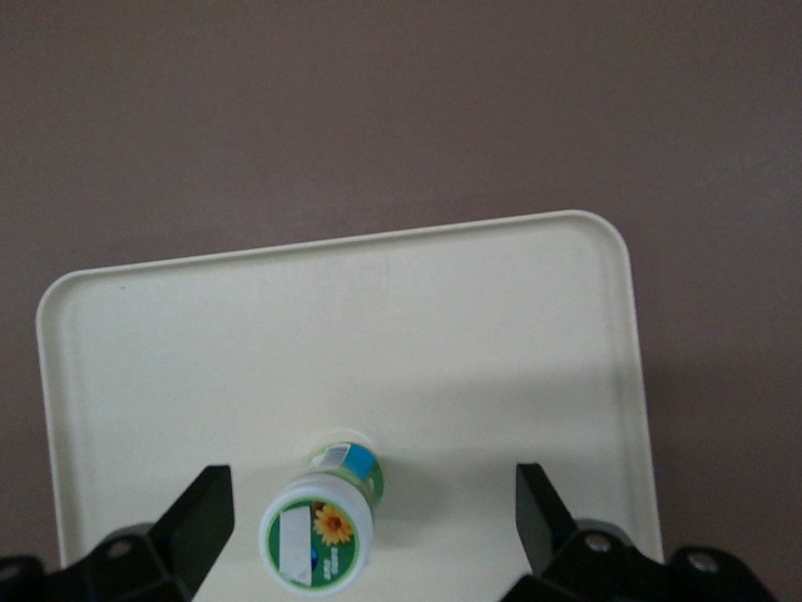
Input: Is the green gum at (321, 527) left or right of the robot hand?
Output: Left
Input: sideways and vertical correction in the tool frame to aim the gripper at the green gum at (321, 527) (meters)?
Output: Left: 0.032 m and down: 0.065 m
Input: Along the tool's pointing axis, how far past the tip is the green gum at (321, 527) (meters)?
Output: 0.069 m
